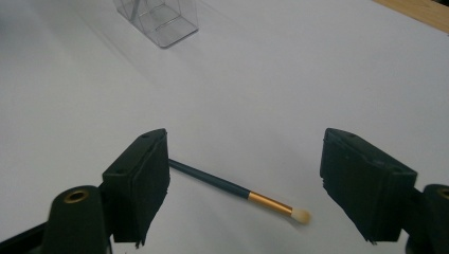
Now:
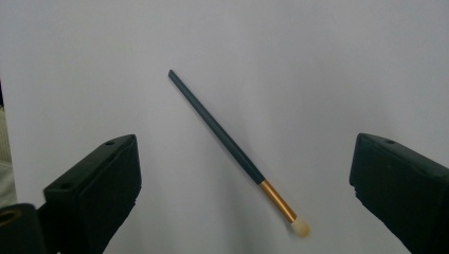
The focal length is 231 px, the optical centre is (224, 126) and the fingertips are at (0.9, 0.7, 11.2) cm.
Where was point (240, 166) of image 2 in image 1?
[225, 192]
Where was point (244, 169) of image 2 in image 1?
[232, 193]
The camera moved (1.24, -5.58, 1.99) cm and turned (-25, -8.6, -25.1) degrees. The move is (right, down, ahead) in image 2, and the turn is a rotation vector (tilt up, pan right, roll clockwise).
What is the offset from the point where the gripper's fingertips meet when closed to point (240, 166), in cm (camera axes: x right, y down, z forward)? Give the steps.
Same point in image 1: (225, 192)
Lens distortion: small
With the camera's turn undone = (225, 192) rotated by (25, 8.6, 25.1) degrees = (253, 94)
Shift in y = 94 - 166 = -72 px
Pixels from centre = 94 - 126 = -32 px
Depth = (focal length × move down - pixels from centre × move ahead) / shift = (231 × (-5.58) - (-32) × 1.99) / (-72) = (-1288.98 - (-63.68)) / (-72) = -1225.3 / (-72) = 17.0 cm
Right of the camera = (x - centre x) × depth / focal length = (240 - 224) × 17.0 / 231 = 1.2 cm
Down from the camera = (y - centre y) × depth / focal length = (166 - 126) × 17.0 / 231 = 2.9 cm
From the fingertips = (right, down, depth) - fingertips = (1.2, 2.9, 17.0) - (0.9, 0.7, 11.2) = (0.3, 2.2, 5.8) cm
Between the fingers? no
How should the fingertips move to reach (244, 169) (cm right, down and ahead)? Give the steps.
Same point in image 1: (232, 193)
Lens distortion: small
With the camera's turn undone = (232, 193) rotated by (25, 8.6, 25.1) degrees = (259, 98)
Shift in y = 98 - 169 = -71 px
Pixels from centre = 98 - 126 = -28 px
Depth = (focal length × move down - pixels from centre × move ahead) / shift = (231 × (-5.58) - (-28) × 1.99) / (-71) = (-1288.98 - (-55.72)) / (-71) = -1233.26 / (-71) = 17.4 cm
Right of the camera = (x - centre x) × depth / focal length = (244 - 224) × 17.4 / 231 = 1.5 cm
Down from the camera = (y - centre y) × depth / focal length = (169 - 126) × 17.4 / 231 = 3.2 cm
From the fingertips = (right, down, depth) - fingertips = (1.5, 3.2, 17.4) - (0.9, 0.7, 11.2) = (0.6, 2.5, 6.2) cm
Between the fingers? no
